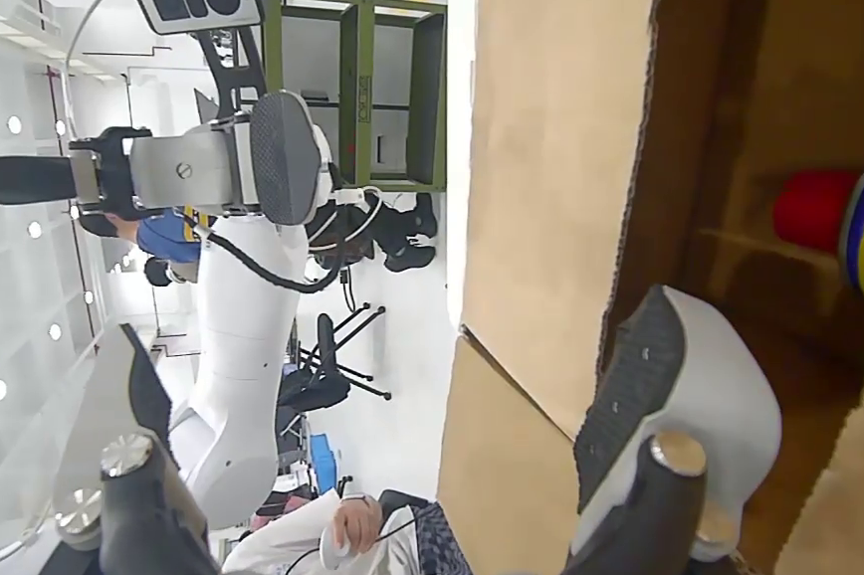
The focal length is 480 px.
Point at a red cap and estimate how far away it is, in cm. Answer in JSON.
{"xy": [808, 215], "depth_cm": 17.4}
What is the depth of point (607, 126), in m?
0.14
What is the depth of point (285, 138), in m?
0.21
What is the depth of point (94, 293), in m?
5.76
